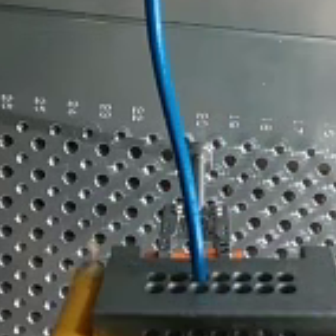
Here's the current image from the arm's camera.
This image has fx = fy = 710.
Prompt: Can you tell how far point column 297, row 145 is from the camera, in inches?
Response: 17.4 in.

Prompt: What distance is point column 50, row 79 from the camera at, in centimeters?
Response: It's about 43.8 cm away.

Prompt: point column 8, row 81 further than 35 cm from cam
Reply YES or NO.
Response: YES

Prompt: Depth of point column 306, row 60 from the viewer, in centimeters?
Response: About 42.8 cm.

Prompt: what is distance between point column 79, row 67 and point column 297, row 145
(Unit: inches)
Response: Estimated: 5.6 in.

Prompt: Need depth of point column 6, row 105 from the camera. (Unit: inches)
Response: Depth: 17.5 in.

